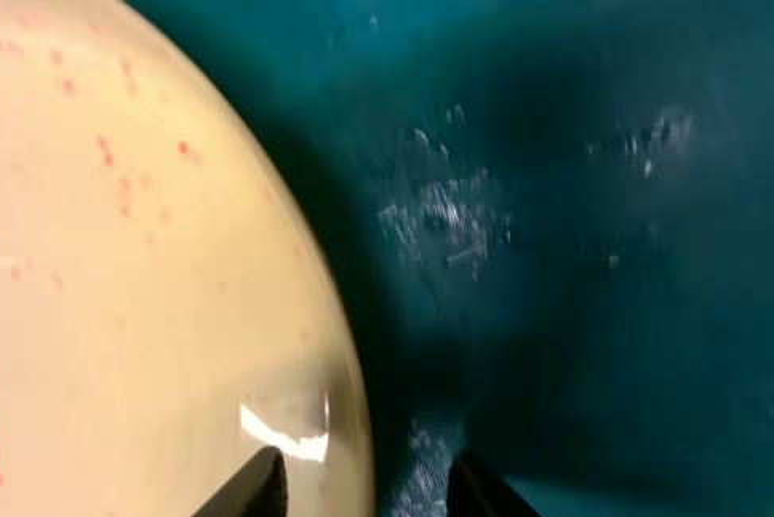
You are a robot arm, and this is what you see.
[request] What 3D move, in the hand's own frame, puts the fingertips on the white plate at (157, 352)?
[A] right: 4 centimetres, then up: 1 centimetre, then forward: 2 centimetres
[B] left: 4 centimetres, then up: 1 centimetre, then forward: 2 centimetres
[reply] B
